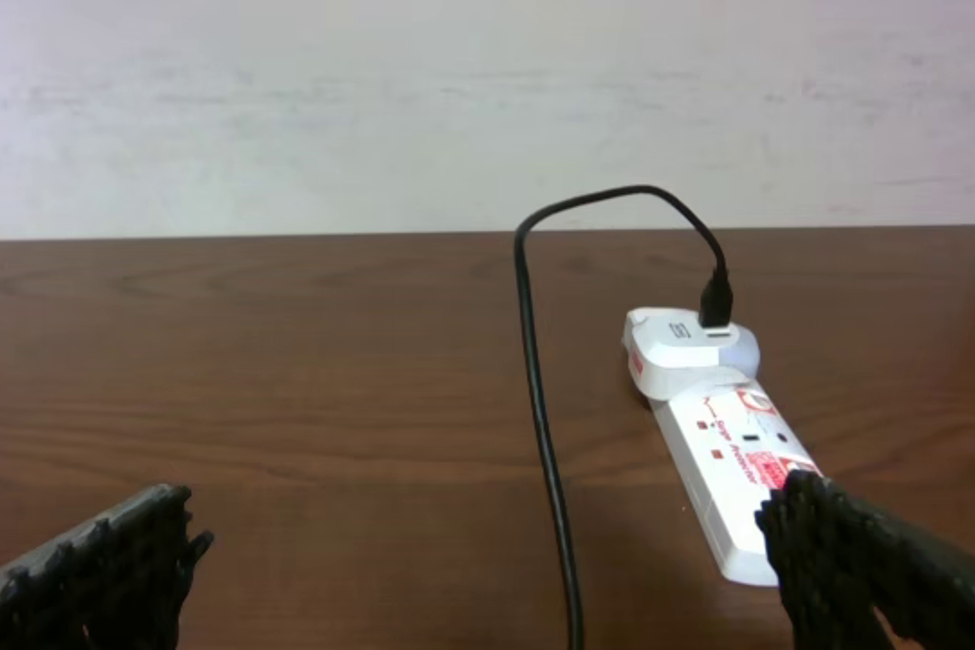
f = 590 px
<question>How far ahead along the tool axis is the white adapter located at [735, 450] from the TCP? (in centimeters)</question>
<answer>Roughly 17.5 cm ahead of the tips.</answer>
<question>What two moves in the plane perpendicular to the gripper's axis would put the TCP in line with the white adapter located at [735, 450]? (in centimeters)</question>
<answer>Shift 13.9 cm to the right and 11.4 cm down.</answer>
